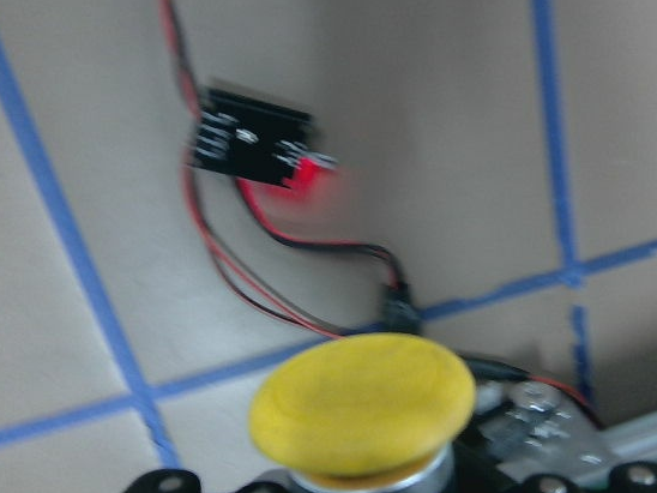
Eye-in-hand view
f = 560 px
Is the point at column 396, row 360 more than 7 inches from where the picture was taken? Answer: No
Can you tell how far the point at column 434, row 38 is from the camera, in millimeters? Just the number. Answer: 257
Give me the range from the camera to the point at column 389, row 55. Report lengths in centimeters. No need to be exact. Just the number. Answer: 26
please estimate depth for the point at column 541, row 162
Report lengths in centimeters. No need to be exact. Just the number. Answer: 28
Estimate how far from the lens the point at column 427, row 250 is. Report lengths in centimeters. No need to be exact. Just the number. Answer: 29
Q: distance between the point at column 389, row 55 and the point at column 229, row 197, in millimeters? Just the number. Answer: 101
